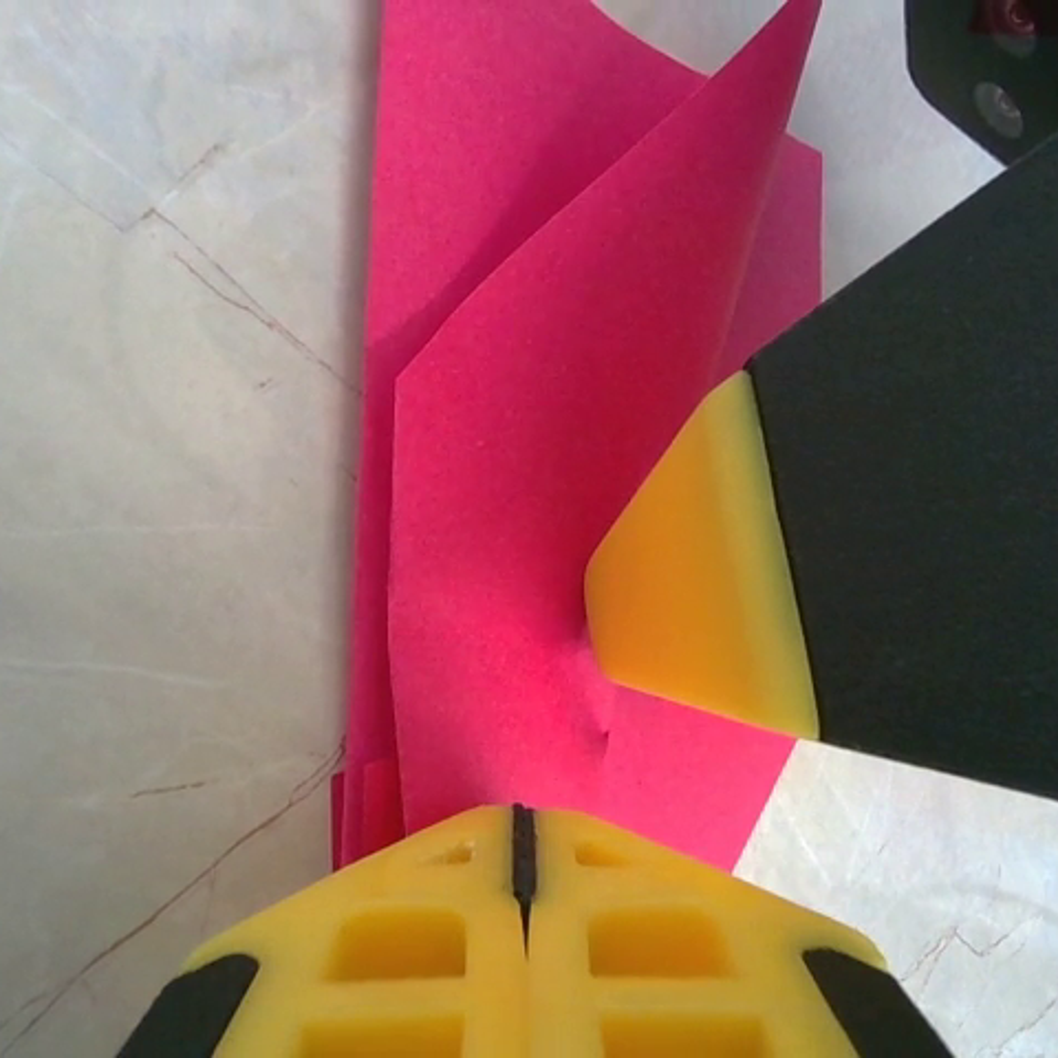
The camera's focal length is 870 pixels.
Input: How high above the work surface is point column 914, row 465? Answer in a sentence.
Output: Point column 914, row 465 is 5.2 centimeters above the work surface.
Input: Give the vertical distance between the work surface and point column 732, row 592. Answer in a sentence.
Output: Measured up from the work surface, point column 732, row 592 is at 3.4 centimeters.
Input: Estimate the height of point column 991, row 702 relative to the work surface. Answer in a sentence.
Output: Relative to the work surface, the height of point column 991, row 702 is 5.8 centimeters.
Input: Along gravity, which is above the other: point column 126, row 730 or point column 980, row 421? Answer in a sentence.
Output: The one that's higher is point column 980, row 421.
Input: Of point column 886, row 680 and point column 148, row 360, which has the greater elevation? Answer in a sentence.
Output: Of point column 886, row 680 and point column 148, row 360, point column 886, row 680 is higher.
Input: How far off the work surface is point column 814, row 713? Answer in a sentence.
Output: Point column 814, row 713 is 4.3 centimeters above the work surface.
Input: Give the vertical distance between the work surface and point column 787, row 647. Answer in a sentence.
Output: Measured up from the work surface, point column 787, row 647 is at 4.0 centimeters.
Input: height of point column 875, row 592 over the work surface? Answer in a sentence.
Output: Measured up from the work surface, point column 875, row 592 is at 4.8 centimeters.
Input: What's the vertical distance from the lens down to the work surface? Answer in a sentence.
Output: The camera is 8.7 centimeters above the work surface.
